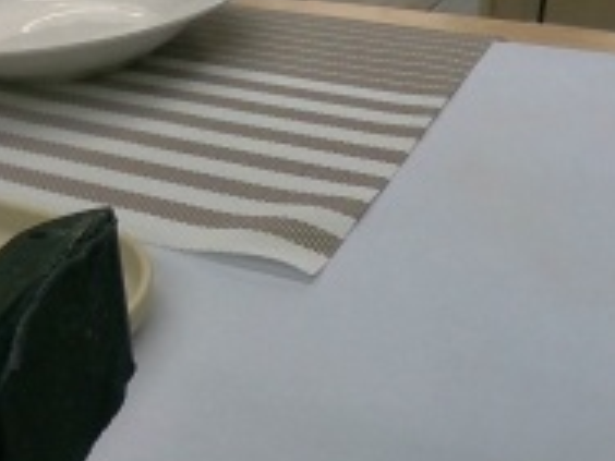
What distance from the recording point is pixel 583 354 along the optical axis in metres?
0.195

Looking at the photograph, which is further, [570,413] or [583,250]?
[583,250]

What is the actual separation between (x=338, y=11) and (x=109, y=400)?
46.5cm

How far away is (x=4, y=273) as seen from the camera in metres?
0.083

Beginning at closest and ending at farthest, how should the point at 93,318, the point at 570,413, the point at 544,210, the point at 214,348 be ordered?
the point at 93,318 → the point at 570,413 → the point at 214,348 → the point at 544,210

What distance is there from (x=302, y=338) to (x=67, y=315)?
128mm

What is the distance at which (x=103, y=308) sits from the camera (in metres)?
0.095

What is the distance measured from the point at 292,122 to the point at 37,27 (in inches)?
7.85

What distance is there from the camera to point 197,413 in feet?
0.612

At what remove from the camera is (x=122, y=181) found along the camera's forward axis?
0.288m

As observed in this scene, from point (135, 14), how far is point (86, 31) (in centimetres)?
3.1

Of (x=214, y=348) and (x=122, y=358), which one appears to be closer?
(x=122, y=358)

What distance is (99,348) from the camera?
0.093 m

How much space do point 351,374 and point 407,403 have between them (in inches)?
0.72

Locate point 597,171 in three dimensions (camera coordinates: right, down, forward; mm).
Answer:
(116, -24, 278)

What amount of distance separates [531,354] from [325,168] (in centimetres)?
12.5

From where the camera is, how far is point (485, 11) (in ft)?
5.006

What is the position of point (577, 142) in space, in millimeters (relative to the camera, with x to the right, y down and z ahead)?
(116, -38, 299)

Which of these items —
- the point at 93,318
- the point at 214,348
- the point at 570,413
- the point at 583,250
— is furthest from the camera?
the point at 583,250

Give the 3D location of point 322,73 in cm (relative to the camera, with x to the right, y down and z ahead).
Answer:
(0.8, -8.1, 37.4)

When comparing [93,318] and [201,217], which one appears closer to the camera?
[93,318]

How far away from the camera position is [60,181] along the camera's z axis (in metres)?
0.291

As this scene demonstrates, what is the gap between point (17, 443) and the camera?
0.073m
